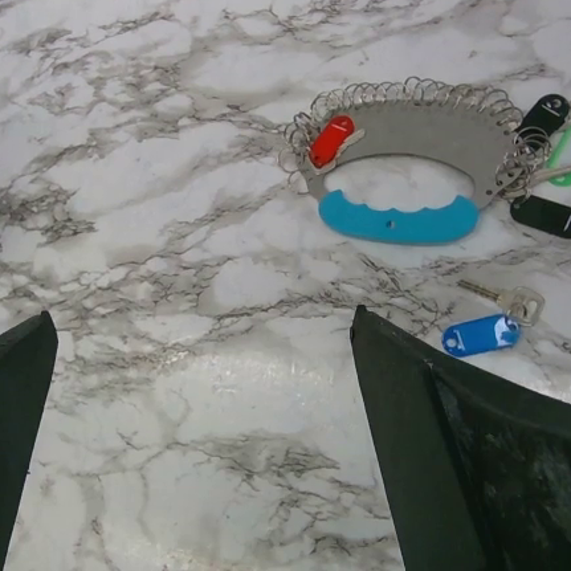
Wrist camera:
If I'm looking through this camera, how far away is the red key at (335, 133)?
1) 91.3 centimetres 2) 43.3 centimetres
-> 2
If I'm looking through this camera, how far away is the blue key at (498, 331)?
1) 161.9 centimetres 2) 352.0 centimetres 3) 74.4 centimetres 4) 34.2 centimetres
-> 4
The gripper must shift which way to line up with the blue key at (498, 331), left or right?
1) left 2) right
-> 2
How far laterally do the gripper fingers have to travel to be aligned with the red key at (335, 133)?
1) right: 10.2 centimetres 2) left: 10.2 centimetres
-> 1
